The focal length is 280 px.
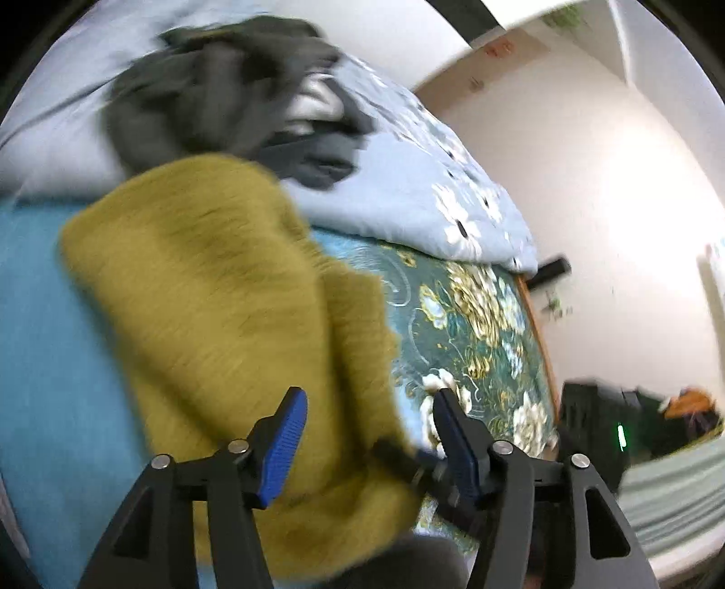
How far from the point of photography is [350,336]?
0.19 meters

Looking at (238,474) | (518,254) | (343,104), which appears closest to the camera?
(238,474)

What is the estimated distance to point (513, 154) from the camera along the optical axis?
1911 mm

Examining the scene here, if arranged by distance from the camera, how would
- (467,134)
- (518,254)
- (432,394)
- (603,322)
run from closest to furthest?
1. (432,394)
2. (518,254)
3. (603,322)
4. (467,134)

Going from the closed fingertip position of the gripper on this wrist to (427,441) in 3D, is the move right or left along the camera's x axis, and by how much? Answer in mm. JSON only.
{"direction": "right", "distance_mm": 82}

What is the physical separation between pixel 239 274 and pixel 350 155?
0.24m

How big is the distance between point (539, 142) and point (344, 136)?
7.958 feet

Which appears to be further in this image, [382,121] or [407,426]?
[382,121]

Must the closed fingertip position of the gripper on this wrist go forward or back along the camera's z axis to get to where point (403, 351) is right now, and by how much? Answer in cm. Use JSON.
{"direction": "forward", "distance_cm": 24.9}

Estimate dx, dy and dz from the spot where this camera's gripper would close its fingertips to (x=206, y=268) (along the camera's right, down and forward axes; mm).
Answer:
(-94, -63, 12)

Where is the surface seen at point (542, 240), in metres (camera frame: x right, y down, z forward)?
(1.343, -0.586, 1.776)

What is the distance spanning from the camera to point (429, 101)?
2.41 m

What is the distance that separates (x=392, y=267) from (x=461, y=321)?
188 millimetres

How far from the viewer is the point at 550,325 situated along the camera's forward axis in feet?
5.67

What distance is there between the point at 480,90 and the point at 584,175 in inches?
59.11

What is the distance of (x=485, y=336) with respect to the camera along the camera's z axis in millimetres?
576

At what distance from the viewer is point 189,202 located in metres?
0.13

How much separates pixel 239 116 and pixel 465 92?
3.20 meters

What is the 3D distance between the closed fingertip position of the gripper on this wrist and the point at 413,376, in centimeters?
25.6

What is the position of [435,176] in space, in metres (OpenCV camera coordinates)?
(0.162, -0.330, 0.586)

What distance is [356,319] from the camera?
0.19m

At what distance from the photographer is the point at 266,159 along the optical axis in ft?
0.77

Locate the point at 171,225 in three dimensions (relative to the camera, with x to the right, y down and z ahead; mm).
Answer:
(-118, -55, 131)

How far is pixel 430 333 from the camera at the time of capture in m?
0.44

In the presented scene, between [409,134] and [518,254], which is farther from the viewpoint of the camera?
[518,254]

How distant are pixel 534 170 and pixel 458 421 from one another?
8.252 ft

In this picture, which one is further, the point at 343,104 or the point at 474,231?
the point at 474,231
